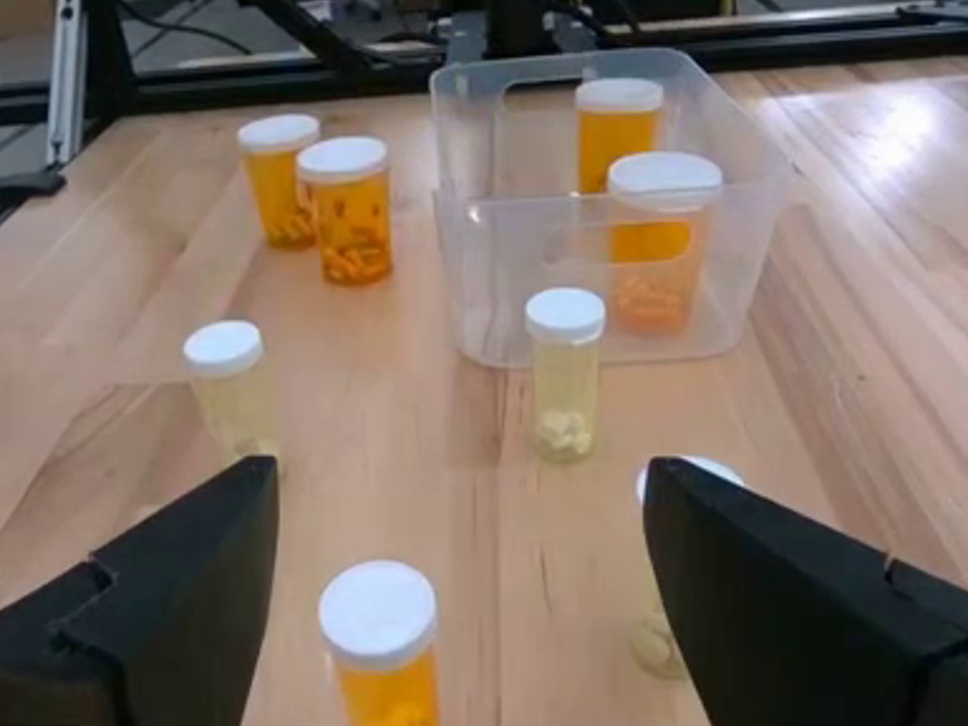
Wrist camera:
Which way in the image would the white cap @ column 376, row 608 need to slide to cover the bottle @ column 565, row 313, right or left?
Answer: right
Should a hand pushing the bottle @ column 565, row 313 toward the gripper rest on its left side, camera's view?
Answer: no
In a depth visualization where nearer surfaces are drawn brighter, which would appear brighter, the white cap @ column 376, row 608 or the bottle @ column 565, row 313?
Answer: the white cap
